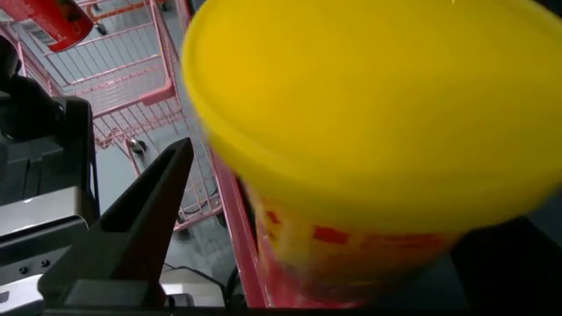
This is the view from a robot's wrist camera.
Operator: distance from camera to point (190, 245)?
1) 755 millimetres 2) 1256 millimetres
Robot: 2) 1256 millimetres
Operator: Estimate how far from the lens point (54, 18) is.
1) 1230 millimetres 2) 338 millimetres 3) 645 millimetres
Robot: 2) 338 millimetres
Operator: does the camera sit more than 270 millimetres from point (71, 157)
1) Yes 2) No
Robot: 1) Yes
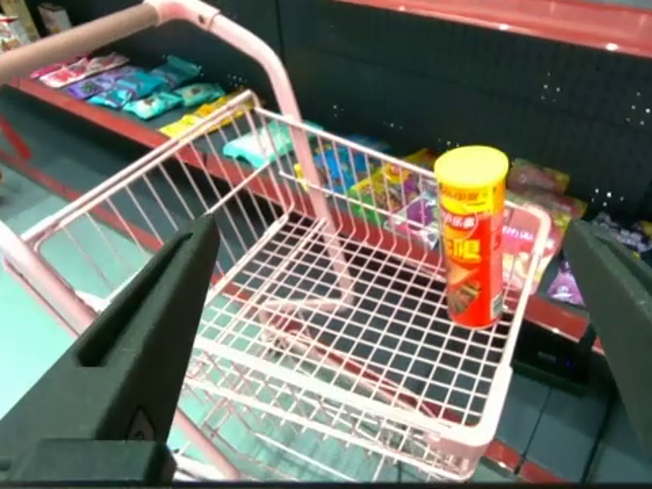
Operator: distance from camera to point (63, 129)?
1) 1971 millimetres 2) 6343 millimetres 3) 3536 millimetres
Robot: 1) 1971 millimetres
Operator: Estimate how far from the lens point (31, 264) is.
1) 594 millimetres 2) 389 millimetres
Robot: 2) 389 millimetres
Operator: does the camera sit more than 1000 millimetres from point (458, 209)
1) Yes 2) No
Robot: 2) No
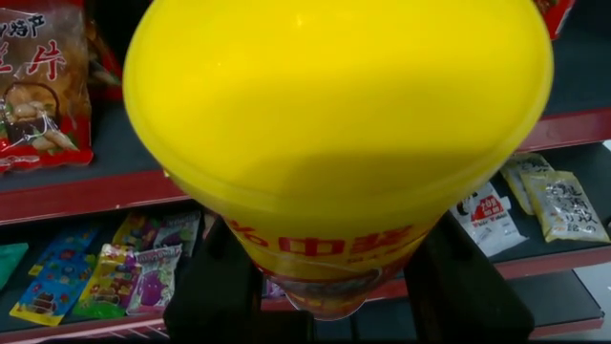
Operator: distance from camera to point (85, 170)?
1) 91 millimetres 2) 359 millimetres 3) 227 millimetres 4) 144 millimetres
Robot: 2) 359 millimetres
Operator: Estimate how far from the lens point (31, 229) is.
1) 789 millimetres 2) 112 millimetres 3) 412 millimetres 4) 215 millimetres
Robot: 1) 789 millimetres
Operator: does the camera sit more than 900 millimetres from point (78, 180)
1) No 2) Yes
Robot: 1) No
